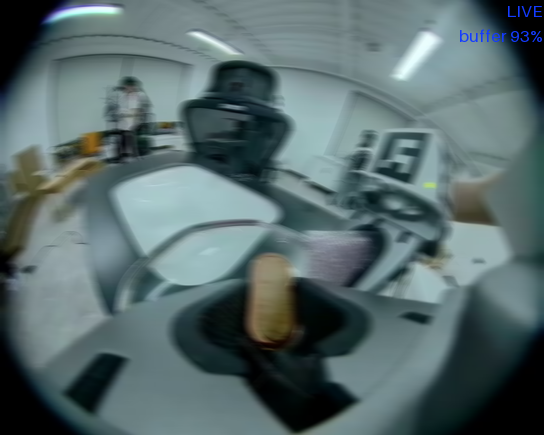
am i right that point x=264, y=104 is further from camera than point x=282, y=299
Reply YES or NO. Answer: YES.
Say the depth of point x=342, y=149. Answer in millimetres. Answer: Approx. 2678 mm.
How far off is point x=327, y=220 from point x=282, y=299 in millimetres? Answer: Approx. 305 mm.
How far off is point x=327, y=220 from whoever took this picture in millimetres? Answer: Approx. 343 mm.
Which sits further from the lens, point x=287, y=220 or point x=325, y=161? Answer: Point x=325, y=161.
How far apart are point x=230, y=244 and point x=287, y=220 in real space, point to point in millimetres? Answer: Approx. 147 mm.
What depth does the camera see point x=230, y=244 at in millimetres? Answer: Approx. 199 mm.
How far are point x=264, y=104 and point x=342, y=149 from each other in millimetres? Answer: Approx. 3089 mm.
